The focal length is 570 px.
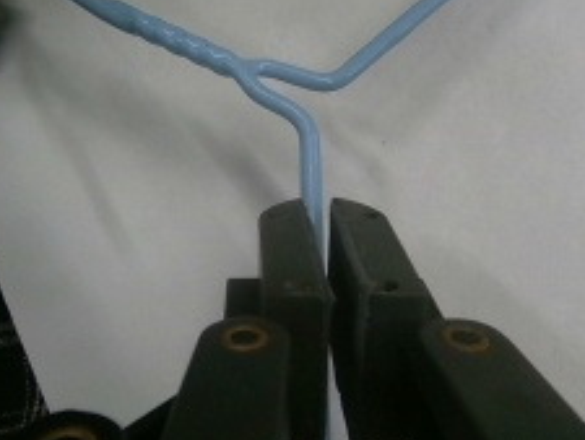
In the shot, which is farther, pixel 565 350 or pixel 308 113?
pixel 308 113

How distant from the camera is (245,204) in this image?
5.64 inches

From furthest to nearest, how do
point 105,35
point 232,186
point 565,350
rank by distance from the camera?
1. point 105,35
2. point 232,186
3. point 565,350

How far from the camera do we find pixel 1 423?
186mm

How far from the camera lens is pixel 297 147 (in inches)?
5.84

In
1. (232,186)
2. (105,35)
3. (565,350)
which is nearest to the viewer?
(565,350)

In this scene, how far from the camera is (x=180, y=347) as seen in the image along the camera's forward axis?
0.428 feet

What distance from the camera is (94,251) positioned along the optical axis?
0.141m

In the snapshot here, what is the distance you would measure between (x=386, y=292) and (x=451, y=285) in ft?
0.220

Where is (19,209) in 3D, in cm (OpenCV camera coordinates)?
(-7.3, -0.3, 14.7)

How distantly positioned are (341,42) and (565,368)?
10.0cm

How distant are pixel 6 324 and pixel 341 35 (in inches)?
5.99

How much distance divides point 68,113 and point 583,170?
0.448ft

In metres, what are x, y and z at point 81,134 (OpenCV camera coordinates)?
(-0.059, -0.024, 0.155)

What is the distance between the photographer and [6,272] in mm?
141

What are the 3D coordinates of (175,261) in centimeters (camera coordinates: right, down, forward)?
(-2.9, 1.0, 13.9)

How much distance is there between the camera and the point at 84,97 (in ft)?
0.524

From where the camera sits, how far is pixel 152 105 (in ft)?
0.515

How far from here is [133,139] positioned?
0.502 feet

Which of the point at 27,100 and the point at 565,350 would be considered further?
the point at 27,100

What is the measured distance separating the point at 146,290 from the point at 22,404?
0.288 ft
